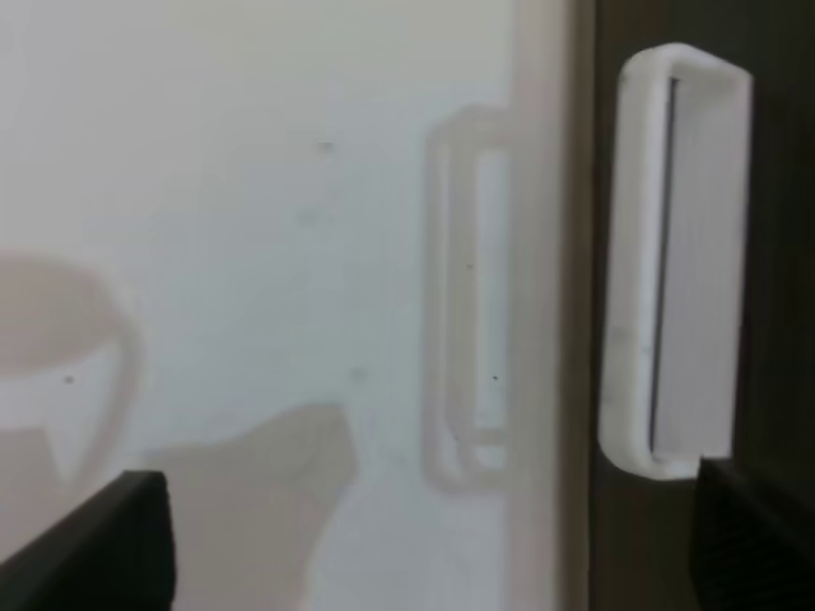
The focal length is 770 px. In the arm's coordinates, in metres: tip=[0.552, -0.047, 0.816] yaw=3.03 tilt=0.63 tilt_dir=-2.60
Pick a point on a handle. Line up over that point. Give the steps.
Handle: at (660, 73)
Spot straight below the gripper: (232, 417)
Error right in the picture ~ 0.081 m
Error up in the picture ~ 0.083 m
Picture right, in the arm's axes = (cos(yaw), sin(yaw)) = (cos(3.03), sin(3.03)) = (-0.994, 0.111)
Picture up, in the arm's axes = (-sin(yaw), cos(yaw)) = (-0.111, -0.994)
Move = error right * picture right + error up * picture up = 0.081 * (-0.994, 0.111) + 0.083 * (-0.111, -0.994) = (-0.090, -0.074) m
Goal = tip + move = (0.552, -0.047) + (-0.090, -0.074) = (0.462, -0.121) m
Length of the move = sqrt((-0.090)**2 + (-0.074)**2) = 0.117 m
Lined up before the move (within 0.02 m)? 0.117 >= 0.02, so no
